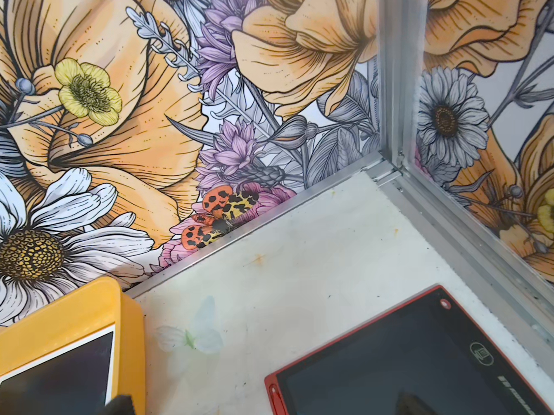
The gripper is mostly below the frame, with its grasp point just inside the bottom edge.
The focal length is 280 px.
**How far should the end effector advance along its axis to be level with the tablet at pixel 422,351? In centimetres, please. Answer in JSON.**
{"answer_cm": 15.6}

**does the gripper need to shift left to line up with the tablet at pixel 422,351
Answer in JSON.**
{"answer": false}

